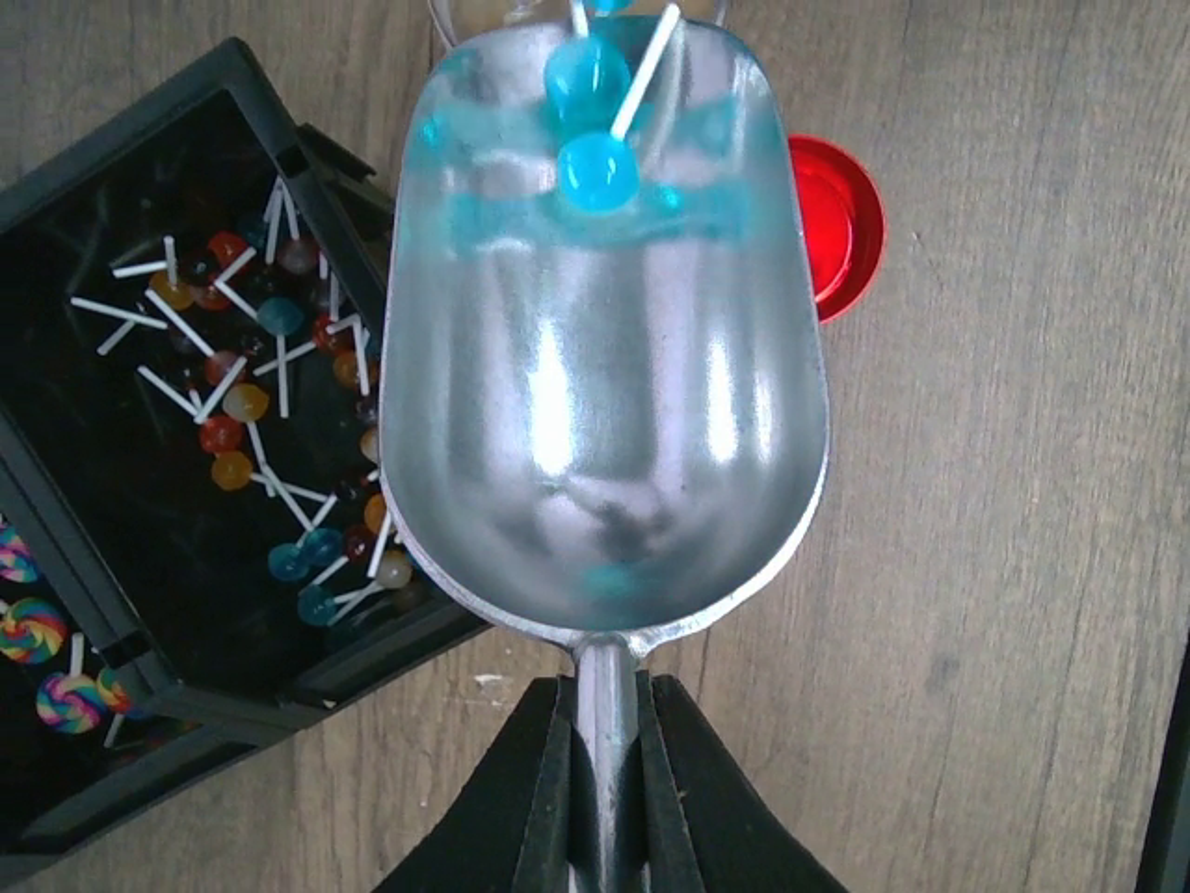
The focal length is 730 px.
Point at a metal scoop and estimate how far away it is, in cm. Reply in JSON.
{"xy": [595, 373], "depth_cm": 11.0}
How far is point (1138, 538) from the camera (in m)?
0.267
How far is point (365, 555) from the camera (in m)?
0.270
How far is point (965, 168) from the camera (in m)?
0.254
